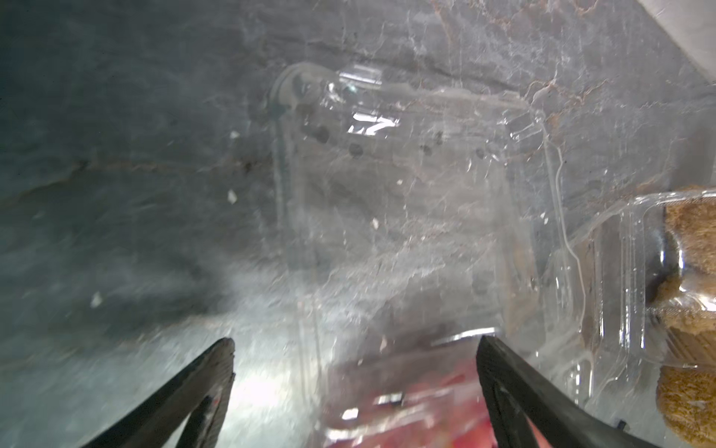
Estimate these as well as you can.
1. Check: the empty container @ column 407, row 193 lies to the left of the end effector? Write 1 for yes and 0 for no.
0
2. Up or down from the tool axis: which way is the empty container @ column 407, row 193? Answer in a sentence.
To aim directly at the empty container @ column 407, row 193, the end effector must shift, in its own frame, up.
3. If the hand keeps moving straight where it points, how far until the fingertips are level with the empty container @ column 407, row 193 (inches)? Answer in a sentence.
For the fingertips to be even with the empty container @ column 407, row 193, the arm must advance 2.9 inches.
